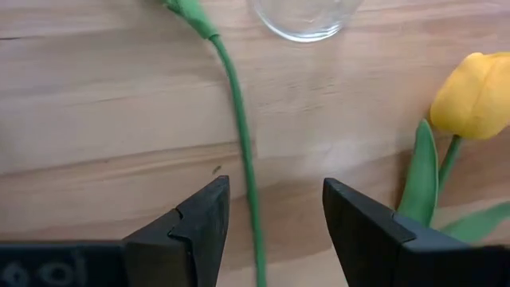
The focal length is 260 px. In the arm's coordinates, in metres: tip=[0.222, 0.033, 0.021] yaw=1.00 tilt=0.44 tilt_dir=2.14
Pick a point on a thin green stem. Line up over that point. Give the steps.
Thin green stem: pixel (246, 151)
Where the gripper would land: (264, 183)
Error right in the image ≈ -0.009 m
Error up in the image ≈ 0.017 m
Image right, in the arm's axes = (cos(yaw), sin(yaw)) = (cos(1.00), sin(1.00)) = (0.540, 0.841)
Image up, in the arm's axes = (-sin(yaw), cos(yaw)) = (-0.841, 0.540)
Move = error right * image right + error up * image up = -0.009 * (0.540, 0.841) + 0.017 * (-0.841, 0.540) = (-0.019, 0.002) m
Target = tip + move = (0.222, 0.033) + (-0.019, 0.002) = (0.203, 0.035) m
Distance to move = sqrt((-0.019)^2 + 0.002^2) = 0.019 m
Already lined up (within 0.02 m)? 0.019 < 0.02, so yes
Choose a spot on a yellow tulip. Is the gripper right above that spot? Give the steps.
Yellow tulip: pixel (472, 95)
Where the gripper would land: (264, 183)
Error right in the image ≈ 0.098 m
Error up in the image ≈ 0.044 m
Image right, in the arm's axes = (cos(yaw), sin(yaw)) = (cos(1.00), sin(1.00)) = (0.540, 0.841)
Image up, in the arm's axes = (-sin(yaw), cos(yaw)) = (-0.841, 0.540)
Move = error right * image right + error up * image up = 0.098 * (0.540, 0.841) + 0.044 * (-0.841, 0.540) = (0.016, 0.106) m
Target = tip + move = (0.222, 0.033) + (0.016, 0.106) = (0.238, 0.139) m
Distance to move = sqrt(0.016^2 + 0.106^2) = 0.107 m
Lined up (within 0.02 m)? 0.107 >= 0.02, so no
